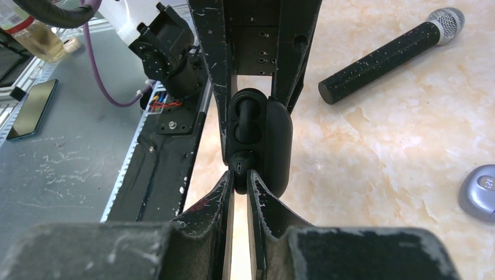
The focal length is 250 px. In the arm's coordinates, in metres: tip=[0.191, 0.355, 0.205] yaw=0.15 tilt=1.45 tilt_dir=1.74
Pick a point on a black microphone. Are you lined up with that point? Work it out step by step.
Black microphone: at (439, 29)
Where the gripper would land if it went straight down: (278, 242)
Error right in the picture ≈ 0.260 m
Error up in the picture ≈ 0.269 m
Picture right, in the arm's axes = (cos(yaw), sin(yaw)) = (cos(0.15), sin(0.15)) = (0.989, 0.149)
Picture up, in the arm's axes = (-sin(yaw), cos(yaw)) = (-0.149, 0.989)
Move = error right * picture right + error up * picture up = 0.260 * (0.989, 0.149) + 0.269 * (-0.149, 0.989) = (0.217, 0.305) m
Goal = tip + move = (0.191, 0.355) + (0.217, 0.305) = (0.408, 0.660) m
Distance to move = sqrt(0.217^2 + 0.305^2) = 0.374 m
Lined up (within 0.02 m)? 0.374 >= 0.02, so no
